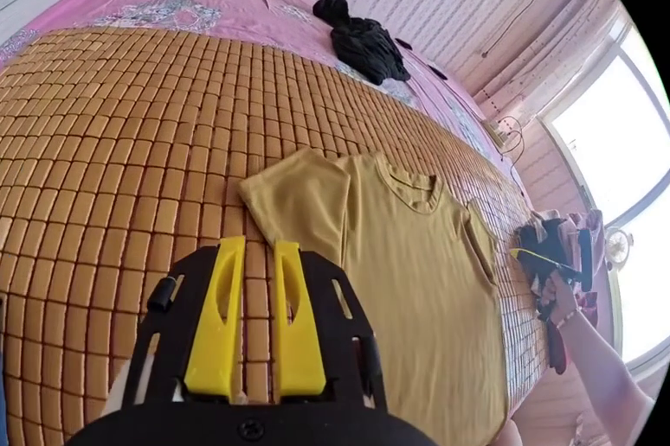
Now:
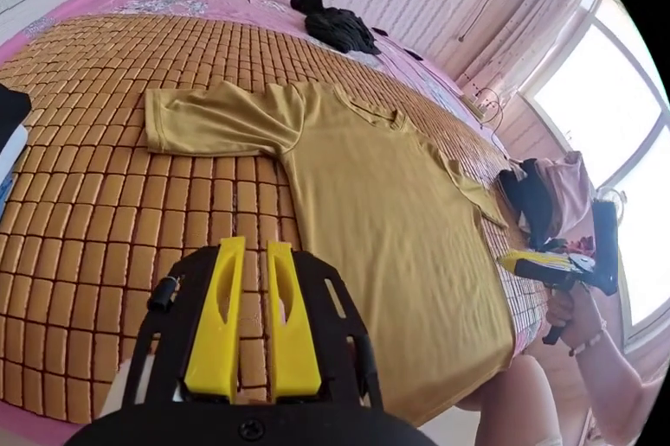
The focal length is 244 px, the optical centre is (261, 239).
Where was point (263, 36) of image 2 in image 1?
[290, 68]
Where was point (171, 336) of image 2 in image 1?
on the gripper
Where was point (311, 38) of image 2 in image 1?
[341, 65]
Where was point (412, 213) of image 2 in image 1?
[442, 334]
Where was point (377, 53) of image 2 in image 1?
[407, 78]
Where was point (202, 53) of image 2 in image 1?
[216, 105]
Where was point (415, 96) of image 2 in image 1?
[448, 138]
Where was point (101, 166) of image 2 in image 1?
[105, 340]
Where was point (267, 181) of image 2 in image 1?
hidden
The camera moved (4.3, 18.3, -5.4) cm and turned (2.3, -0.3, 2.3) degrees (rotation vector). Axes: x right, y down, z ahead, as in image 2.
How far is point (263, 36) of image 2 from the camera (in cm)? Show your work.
Same point in image 1: (290, 68)
Lens distortion: too large to triangulate
Estimated depth ~ 51.2 cm
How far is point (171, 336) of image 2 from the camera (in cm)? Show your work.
Same point in image 1: it moves with the camera, so can't triangulate
Estimated depth ~ 7.1 cm
